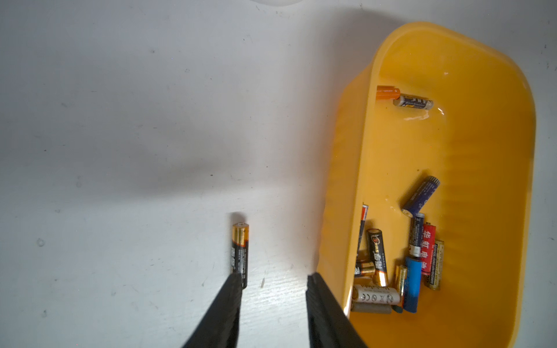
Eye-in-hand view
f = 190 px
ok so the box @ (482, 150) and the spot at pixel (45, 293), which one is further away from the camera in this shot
The box @ (482, 150).
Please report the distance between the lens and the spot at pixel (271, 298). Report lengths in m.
About 0.18 metres.
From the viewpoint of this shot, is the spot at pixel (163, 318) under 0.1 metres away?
No.
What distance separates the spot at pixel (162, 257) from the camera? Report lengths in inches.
About 6 inches.
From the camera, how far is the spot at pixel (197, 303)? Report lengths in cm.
About 16 centimetres.
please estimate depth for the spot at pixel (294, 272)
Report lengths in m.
About 0.18 metres.
